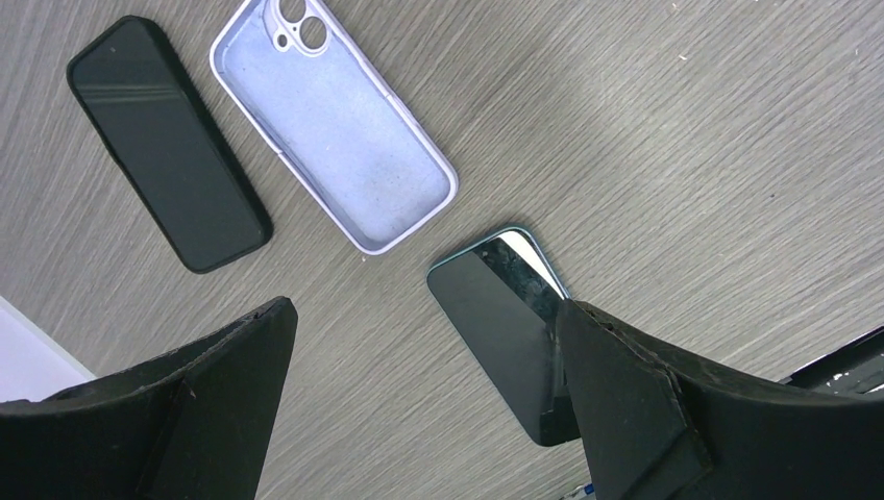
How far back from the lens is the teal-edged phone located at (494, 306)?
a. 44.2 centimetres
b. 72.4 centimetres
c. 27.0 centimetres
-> c. 27.0 centimetres
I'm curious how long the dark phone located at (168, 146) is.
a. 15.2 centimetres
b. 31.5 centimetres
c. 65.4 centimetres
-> a. 15.2 centimetres
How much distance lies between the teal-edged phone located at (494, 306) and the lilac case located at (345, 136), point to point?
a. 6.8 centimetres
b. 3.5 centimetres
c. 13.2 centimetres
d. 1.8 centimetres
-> c. 13.2 centimetres
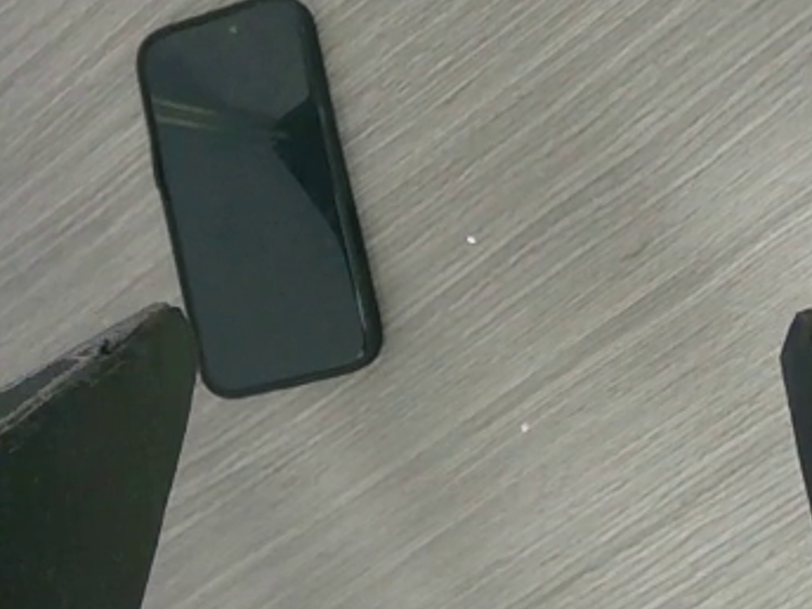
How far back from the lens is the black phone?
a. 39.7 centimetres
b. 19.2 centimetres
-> a. 39.7 centimetres
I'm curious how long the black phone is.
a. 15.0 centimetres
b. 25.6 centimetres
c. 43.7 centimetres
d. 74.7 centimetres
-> a. 15.0 centimetres
